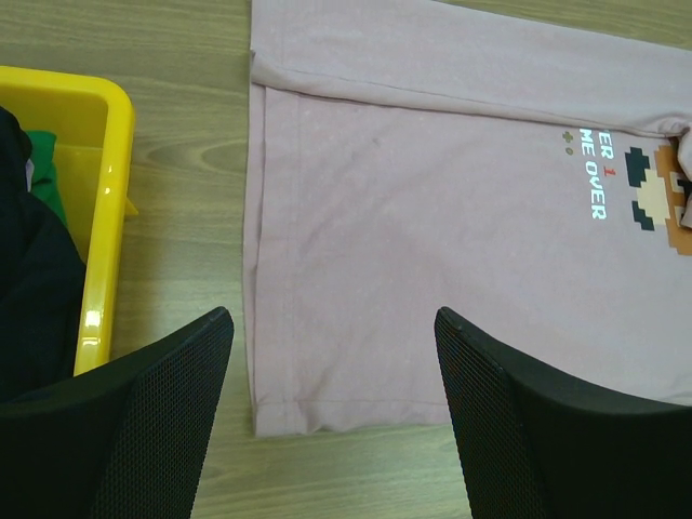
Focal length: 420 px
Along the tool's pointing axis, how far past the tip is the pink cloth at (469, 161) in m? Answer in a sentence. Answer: Along the gripper's pointing direction, the pink cloth at (469, 161) lies ahead of the fingertips by 0.207 m.
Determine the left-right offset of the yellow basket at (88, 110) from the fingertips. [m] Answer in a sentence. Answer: Lining my fingers up with the yellow basket at (88, 110) takes a sideways move of 0.147 m left.
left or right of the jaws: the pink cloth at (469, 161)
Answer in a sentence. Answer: To grasp the pink cloth at (469, 161), the jaws have to slide right.
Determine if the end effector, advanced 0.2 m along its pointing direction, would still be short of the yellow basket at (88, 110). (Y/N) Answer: N.
